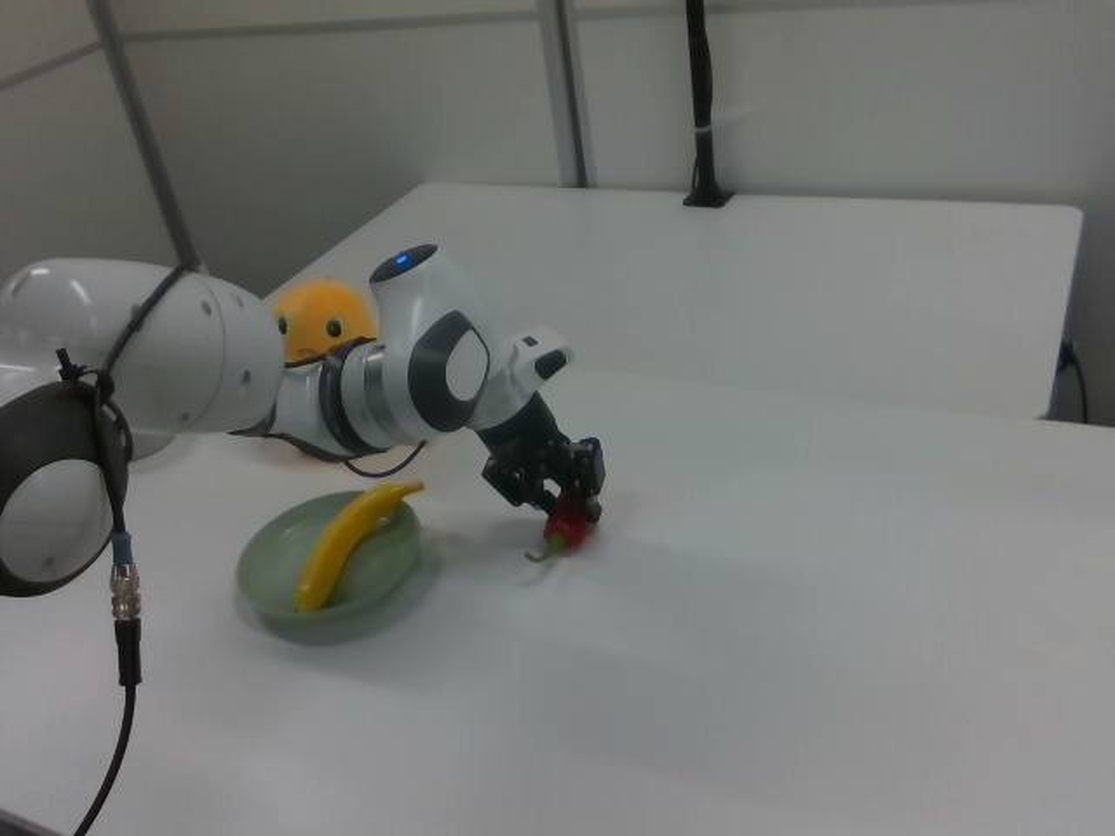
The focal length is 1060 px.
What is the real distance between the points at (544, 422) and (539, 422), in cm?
0.9
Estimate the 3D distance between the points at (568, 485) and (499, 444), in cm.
9.4
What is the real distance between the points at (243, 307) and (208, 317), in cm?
3.1
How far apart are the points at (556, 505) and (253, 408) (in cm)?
49.0
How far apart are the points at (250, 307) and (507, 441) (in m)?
0.37
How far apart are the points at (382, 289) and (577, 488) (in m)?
0.30
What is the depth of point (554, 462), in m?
1.07
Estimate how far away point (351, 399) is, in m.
0.90
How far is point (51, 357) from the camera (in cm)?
59.8
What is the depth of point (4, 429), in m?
0.54
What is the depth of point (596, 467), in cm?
106.6
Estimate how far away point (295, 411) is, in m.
0.90
